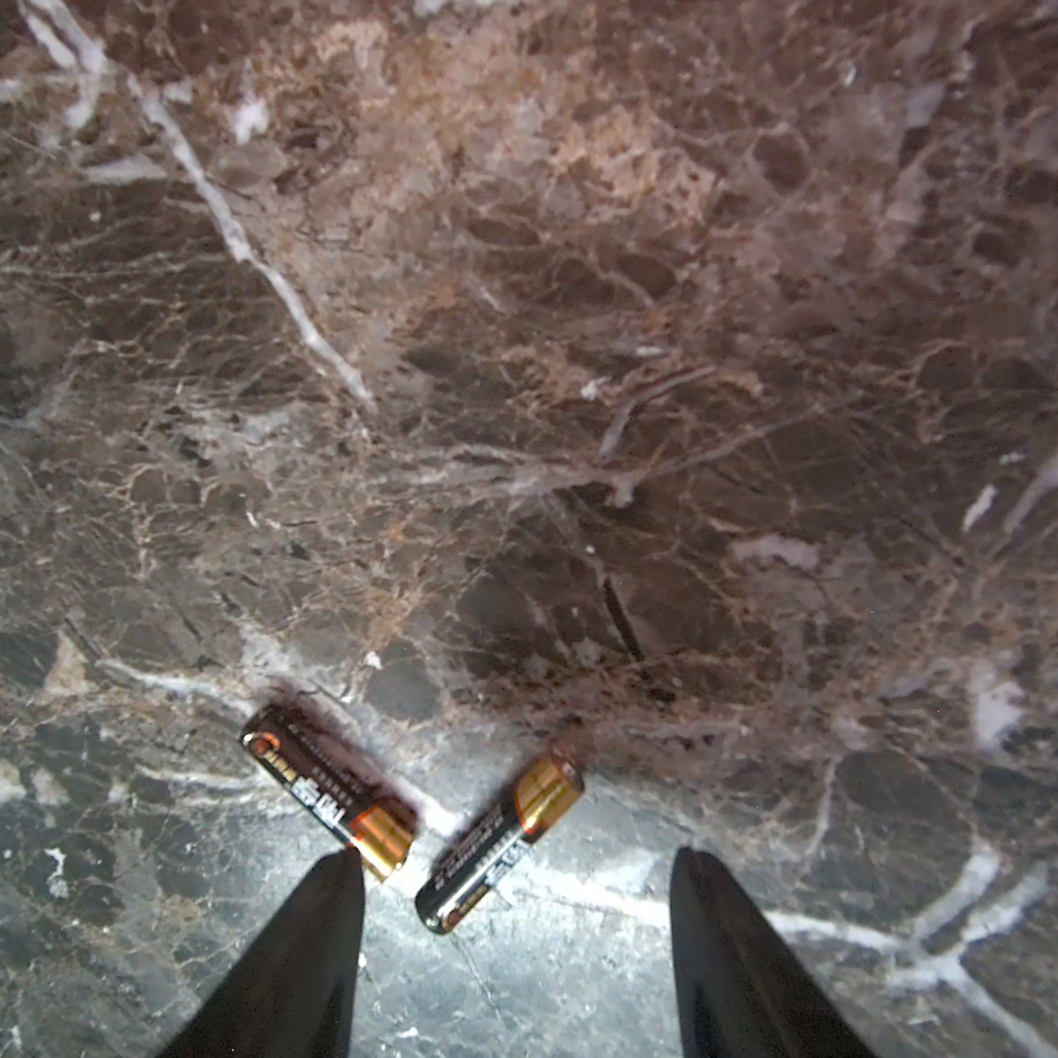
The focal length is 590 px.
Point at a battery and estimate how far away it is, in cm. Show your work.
Position in the image: (540, 795)
Edges: (422, 921), (571, 761)
Span in pixels = sqrt((571 - 422)^2 + (921 - 761)^2) = 219 px
Real span: about 4.5 cm
Distance from the camera = focal length * real span / span in pixels = 590 * 4.5 / 219 = 12.1 cm
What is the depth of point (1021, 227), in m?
0.104
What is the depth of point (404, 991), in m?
0.135
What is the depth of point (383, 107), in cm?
12.1
